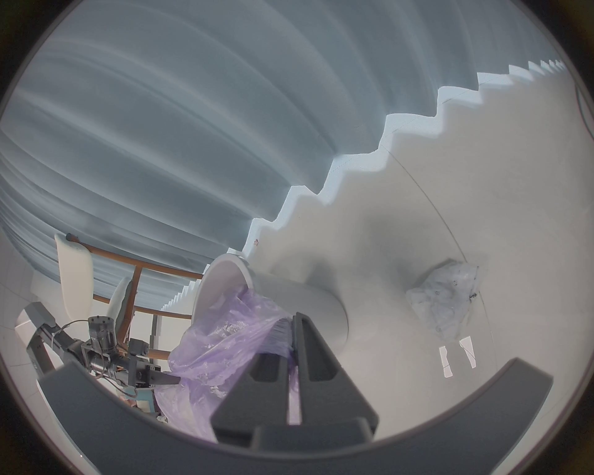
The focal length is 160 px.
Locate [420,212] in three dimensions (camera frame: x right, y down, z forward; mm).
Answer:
(239, -49, 257)

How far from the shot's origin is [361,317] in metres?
0.279

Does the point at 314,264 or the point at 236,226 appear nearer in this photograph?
the point at 314,264

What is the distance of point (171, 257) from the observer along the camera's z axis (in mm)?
693

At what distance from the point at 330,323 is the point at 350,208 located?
25.7 centimetres

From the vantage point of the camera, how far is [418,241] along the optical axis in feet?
0.815

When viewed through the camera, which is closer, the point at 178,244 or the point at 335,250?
the point at 335,250

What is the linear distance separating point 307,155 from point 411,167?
0.244 meters

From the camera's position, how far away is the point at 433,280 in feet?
0.659

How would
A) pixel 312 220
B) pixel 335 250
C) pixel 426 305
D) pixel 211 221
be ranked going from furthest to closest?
pixel 211 221
pixel 312 220
pixel 335 250
pixel 426 305

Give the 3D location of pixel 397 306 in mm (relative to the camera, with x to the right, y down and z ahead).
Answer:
(180, 122, 241)

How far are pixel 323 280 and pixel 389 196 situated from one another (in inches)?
9.49

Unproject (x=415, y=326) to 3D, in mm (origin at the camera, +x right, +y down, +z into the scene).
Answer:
(202, 149, 207)

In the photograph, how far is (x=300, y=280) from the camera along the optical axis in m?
0.412

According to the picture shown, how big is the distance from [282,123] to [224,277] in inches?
13.27

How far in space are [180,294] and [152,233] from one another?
950mm

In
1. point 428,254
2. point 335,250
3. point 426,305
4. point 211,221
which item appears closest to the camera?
point 426,305

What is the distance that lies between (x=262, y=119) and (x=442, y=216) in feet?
1.285

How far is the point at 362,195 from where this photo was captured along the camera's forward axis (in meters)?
0.356

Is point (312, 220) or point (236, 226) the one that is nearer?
point (312, 220)

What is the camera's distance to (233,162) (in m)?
0.402

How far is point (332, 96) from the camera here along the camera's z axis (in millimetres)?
245

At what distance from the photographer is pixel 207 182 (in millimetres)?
385
